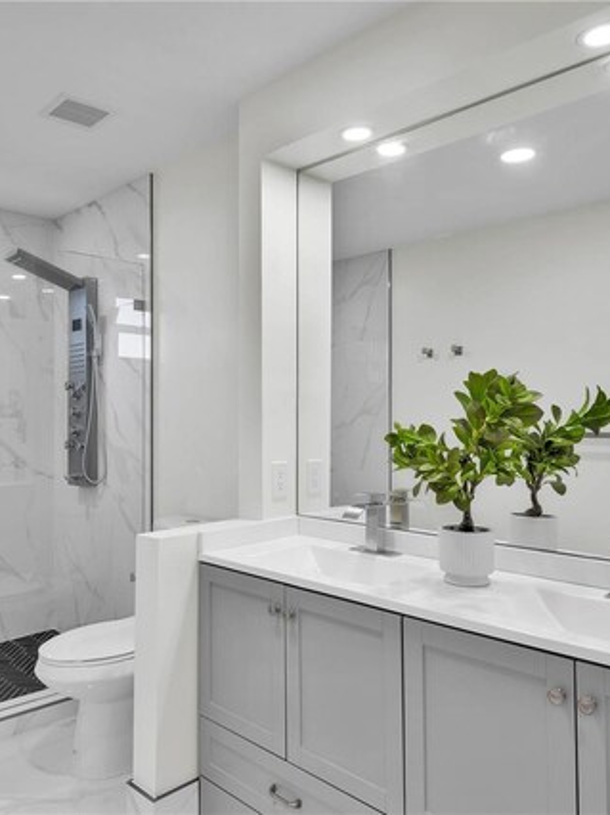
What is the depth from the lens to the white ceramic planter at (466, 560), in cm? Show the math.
Edges: (458, 526), (458, 586)
True size parallel to the image plane ≈ 15.3 cm
Size in pixels = 586 - 526 = 60 px
Focal length ≈ 640 px
Distance = focal length × true size / size in pixels = 640 × 15.3 / 60 = 163.2 cm
